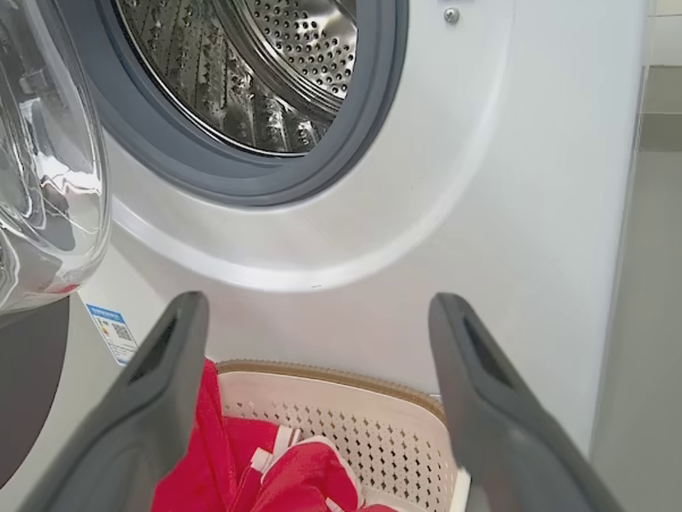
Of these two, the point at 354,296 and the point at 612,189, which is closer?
the point at 612,189

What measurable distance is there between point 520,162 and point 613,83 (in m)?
0.066

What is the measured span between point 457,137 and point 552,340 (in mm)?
162

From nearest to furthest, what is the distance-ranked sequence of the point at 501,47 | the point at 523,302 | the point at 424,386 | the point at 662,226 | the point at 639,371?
the point at 501,47 → the point at 523,302 → the point at 424,386 → the point at 639,371 → the point at 662,226

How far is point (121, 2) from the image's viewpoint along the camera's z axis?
540 millimetres

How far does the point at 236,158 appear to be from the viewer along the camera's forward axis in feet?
1.755

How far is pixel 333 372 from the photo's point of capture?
533mm

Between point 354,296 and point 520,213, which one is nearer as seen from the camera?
point 520,213

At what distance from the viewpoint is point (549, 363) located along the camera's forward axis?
0.427 metres

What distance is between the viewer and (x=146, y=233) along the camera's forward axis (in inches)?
22.21

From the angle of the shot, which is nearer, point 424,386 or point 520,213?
point 520,213

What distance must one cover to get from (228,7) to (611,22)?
63.1cm

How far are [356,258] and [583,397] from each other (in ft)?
0.664

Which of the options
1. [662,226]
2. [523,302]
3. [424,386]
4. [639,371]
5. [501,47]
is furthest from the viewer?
[662,226]

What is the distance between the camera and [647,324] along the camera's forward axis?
719 mm

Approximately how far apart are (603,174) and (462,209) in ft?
0.285

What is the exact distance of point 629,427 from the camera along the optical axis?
603mm

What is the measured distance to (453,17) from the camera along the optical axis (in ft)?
1.093

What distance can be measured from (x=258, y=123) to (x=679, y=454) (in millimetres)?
616

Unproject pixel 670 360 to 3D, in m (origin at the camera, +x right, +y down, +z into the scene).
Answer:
(0.378, 0.121, 0.668)

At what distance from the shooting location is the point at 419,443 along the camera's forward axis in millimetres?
508

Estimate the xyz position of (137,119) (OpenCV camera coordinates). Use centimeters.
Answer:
(-19.4, -13.0, 52.4)

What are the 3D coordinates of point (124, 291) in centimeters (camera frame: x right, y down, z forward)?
(-25.4, 4.1, 63.8)
